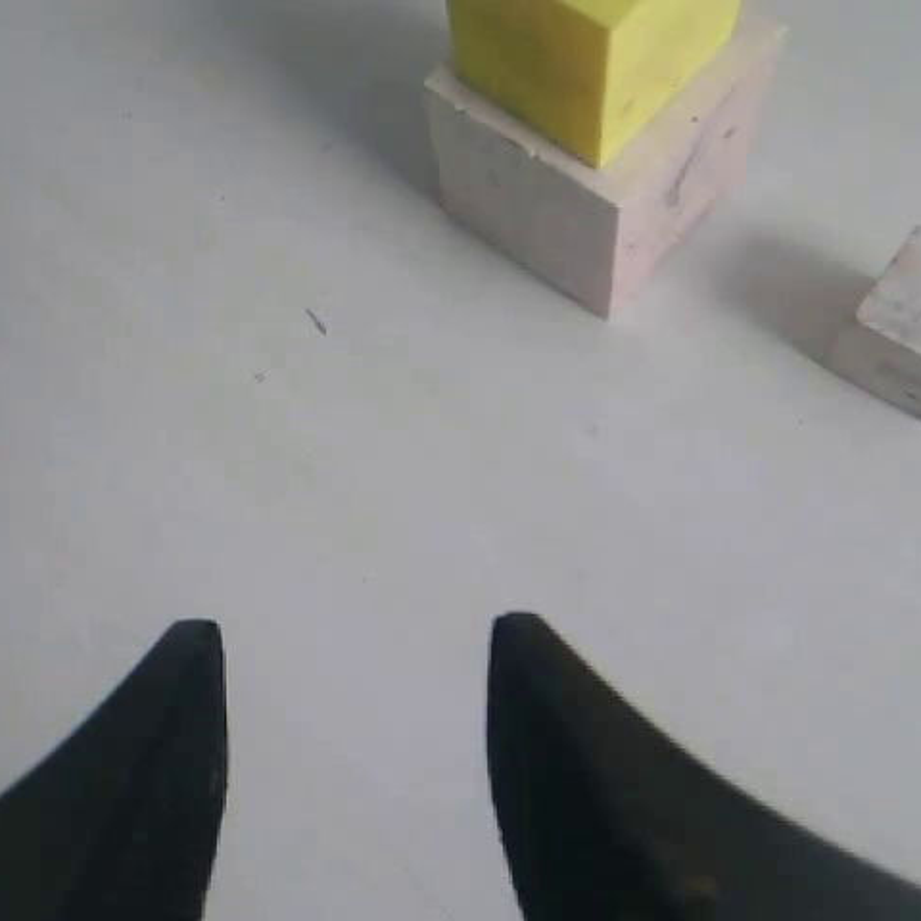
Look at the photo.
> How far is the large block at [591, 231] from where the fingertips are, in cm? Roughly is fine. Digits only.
22
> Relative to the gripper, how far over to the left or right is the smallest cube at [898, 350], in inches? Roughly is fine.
7 to the right
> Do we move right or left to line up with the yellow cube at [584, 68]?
right
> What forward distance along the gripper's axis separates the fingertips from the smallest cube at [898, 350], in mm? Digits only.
179
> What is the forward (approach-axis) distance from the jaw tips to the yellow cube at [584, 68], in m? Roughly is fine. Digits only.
0.17
